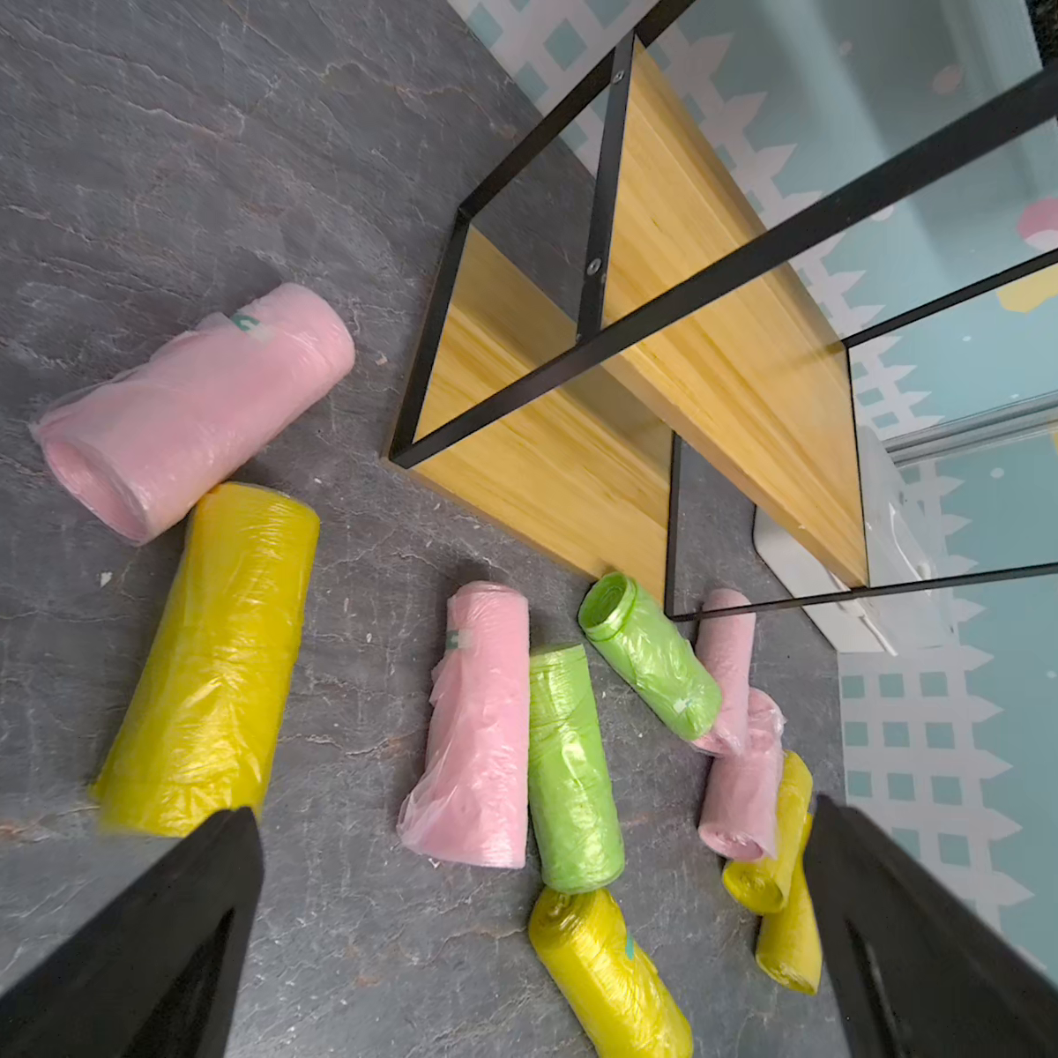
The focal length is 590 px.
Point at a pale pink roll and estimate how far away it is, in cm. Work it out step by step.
Position in the image: (161, 431)
Edges: (71, 493), (337, 316)
Span in pixels = sqrt((337 - 71)^2 + (493 - 316)^2) = 320 px
True span: about 13.8 cm
Depth = focal length * true span / span in pixels = 590 * 13.8 / 320 = 25.4 cm
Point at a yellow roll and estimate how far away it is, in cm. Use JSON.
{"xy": [191, 755], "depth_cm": 22.2}
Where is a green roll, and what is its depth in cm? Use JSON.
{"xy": [579, 839], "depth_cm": 35.0}
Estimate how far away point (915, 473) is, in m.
0.90
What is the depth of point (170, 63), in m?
0.32
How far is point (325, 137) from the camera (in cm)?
38.3
